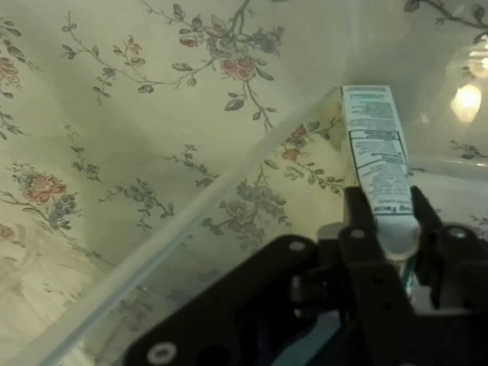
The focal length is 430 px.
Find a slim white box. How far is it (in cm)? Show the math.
Pixel: (379, 163)
Edge pixels: (356, 177), (406, 167)
Apparent size = sqrt((406 - 356)^2 + (177 - 167)^2) = 51 px
Real size: about 1.9 cm
Distance = focal length * real size / apparent size = 430 * 1.9 / 51 = 16.0 cm
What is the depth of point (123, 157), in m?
0.290
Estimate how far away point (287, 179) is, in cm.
26.3
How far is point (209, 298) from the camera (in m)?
0.098
